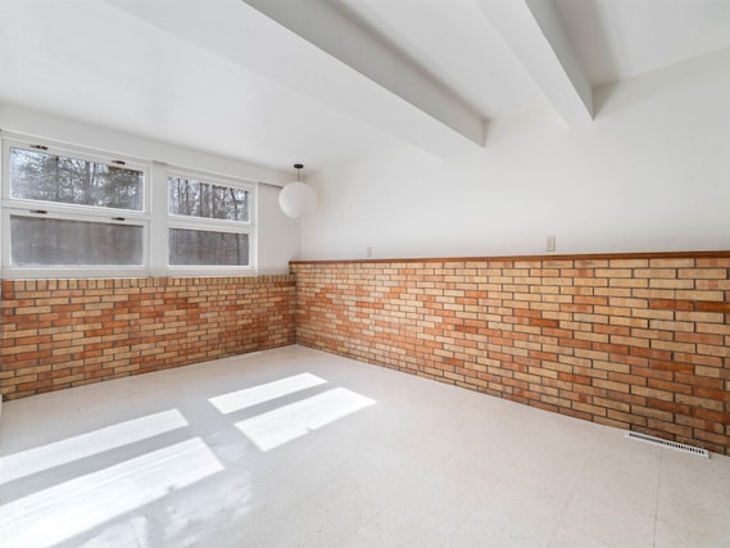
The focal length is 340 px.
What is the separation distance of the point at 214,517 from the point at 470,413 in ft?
6.42

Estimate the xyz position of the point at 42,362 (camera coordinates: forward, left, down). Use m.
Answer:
(3.47, 3.11, 0.86)

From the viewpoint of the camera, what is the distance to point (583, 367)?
8.83ft

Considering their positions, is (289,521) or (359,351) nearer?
(289,521)

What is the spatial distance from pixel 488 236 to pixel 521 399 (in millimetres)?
1587

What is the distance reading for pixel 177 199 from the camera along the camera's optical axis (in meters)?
4.48

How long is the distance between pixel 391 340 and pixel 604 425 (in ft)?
7.22

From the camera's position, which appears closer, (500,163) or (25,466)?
(25,466)

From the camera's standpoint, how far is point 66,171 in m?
3.71

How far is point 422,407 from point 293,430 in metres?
1.11

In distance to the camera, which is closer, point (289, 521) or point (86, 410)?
point (289, 521)

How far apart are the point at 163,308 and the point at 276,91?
2.87m

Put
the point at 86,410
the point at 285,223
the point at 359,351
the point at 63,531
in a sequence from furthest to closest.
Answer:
the point at 285,223 → the point at 359,351 → the point at 86,410 → the point at 63,531

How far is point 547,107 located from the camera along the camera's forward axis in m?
3.07

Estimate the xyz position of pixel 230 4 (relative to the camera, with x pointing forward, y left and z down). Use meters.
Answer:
(1.68, 0.64, -1.30)

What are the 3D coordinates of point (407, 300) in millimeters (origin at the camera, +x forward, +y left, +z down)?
(3963, -505, 314)

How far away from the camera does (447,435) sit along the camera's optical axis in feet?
8.08

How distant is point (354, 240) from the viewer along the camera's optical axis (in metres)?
4.87

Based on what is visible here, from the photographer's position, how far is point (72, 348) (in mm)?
3632

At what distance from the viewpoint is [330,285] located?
4.95 m

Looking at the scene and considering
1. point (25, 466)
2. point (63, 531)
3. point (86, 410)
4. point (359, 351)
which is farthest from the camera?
point (359, 351)

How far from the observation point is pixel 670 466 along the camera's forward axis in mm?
2014

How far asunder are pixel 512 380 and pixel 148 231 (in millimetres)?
4362
